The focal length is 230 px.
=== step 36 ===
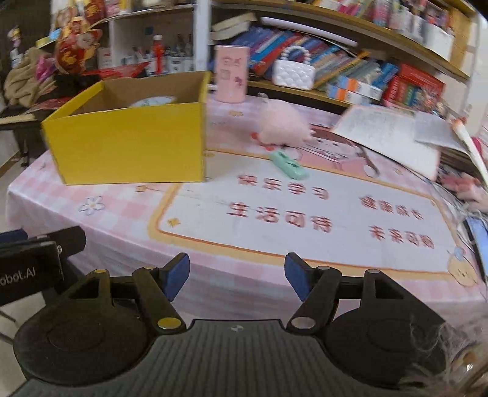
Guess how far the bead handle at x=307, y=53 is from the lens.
572 mm
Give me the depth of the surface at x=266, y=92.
657 mm
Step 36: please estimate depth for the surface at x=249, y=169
356 mm
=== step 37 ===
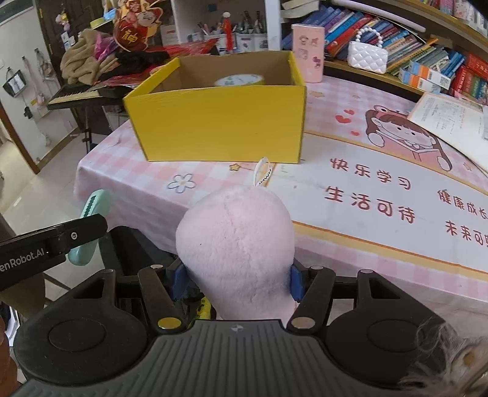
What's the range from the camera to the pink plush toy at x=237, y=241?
104 mm
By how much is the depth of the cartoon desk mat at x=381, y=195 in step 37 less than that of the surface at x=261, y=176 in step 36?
78 mm
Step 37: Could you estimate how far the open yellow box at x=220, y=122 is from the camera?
279 mm
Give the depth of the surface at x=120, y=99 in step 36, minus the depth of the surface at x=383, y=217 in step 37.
158 mm
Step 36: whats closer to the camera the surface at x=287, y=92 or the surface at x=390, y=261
the surface at x=390, y=261
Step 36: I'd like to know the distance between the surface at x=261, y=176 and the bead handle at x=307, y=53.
516 mm
